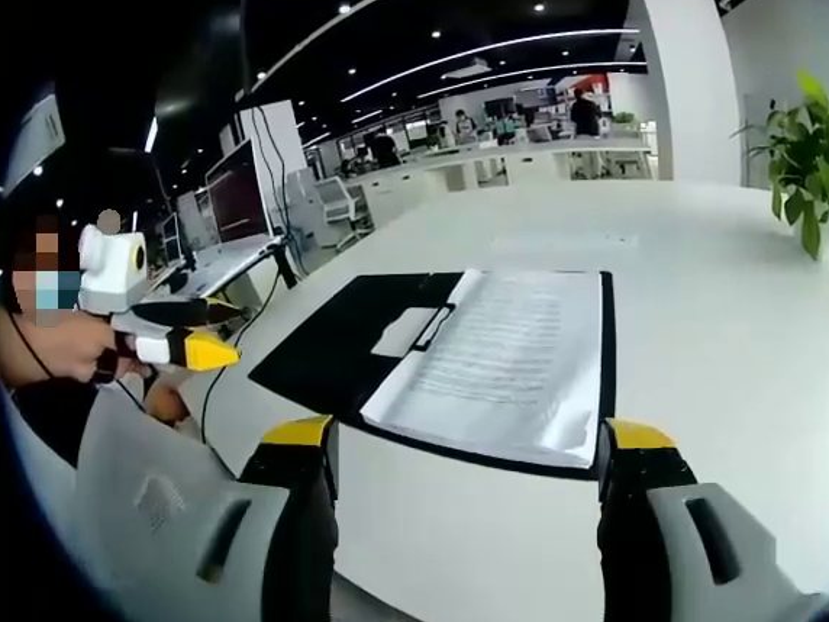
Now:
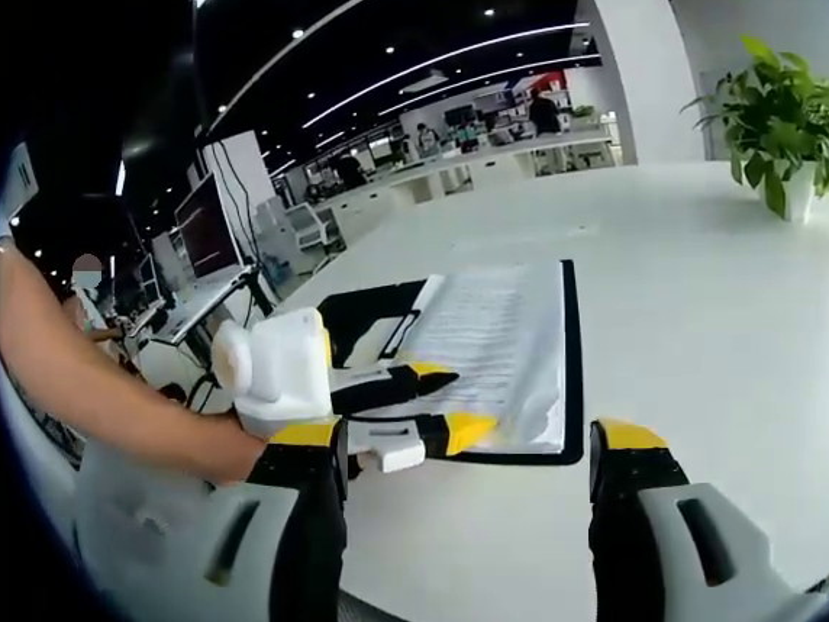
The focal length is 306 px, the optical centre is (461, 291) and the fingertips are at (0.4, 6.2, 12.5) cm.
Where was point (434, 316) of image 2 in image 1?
[469, 312]
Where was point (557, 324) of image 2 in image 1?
[593, 335]
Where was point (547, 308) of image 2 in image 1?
[584, 318]
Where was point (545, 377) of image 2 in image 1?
[579, 387]
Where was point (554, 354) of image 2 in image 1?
[589, 365]
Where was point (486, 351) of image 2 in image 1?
[521, 354]
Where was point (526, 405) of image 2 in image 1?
[560, 414]
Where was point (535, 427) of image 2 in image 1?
[568, 437]
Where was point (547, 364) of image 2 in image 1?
[581, 374]
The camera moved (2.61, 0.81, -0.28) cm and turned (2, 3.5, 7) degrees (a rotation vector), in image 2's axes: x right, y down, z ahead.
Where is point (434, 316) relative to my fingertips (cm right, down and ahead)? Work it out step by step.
Match in image 1: (469, 312)
Lens distortion: small
Without the rotation = (469, 312) rotated by (-2, -3.5, -7) degrees = (454, 323)
Shift in x = 454 - 434 = 20 px
Pixels from centre = 454 - 461 = -7 px
Depth = (focal length * move right - pixels from centre * move ahead) / shift = (306 * 2.61 - (-7) * (-0.28)) / 20 = (798.66 - 1.96) / 20 = 796.7 / 20 = 39.8 cm
Right of the camera = (x - centre x) * depth / focal length = (434 - 461) * 39.8 / 306 = -3.5 cm
Down from the camera = (y - centre y) * depth / focal length = (316 - 291) * 39.8 / 306 = 3.3 cm
From the fingertips = (right, down, depth) - fingertips = (-3.5, 3.3, 39.8) - (0.4, 6.2, 12.5) = (-3.9, -2.9, 27.3) cm
Would the fingertips close on that exact spot? no
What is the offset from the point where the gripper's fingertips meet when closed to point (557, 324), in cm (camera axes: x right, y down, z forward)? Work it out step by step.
Match in image 1: (593, 335)
Lens distortion: too large to triangulate
Estimated depth ~ 31.1 cm
Right of the camera ~ 10.1 cm
Down from the camera ~ 3.4 cm
From the fingertips = (right, down, depth) - fingertips = (10.1, 3.4, 31.1) - (0.4, 6.2, 12.5) = (9.7, -2.8, 18.6) cm
Would the fingertips close on that exact spot? no
